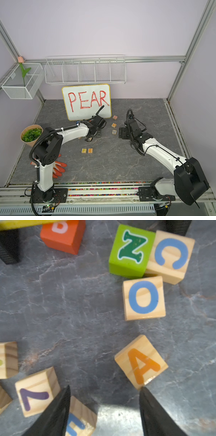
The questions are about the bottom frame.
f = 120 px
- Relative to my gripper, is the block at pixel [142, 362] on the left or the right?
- right
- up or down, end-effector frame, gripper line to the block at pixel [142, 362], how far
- up 2 centimetres
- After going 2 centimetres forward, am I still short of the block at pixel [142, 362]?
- no
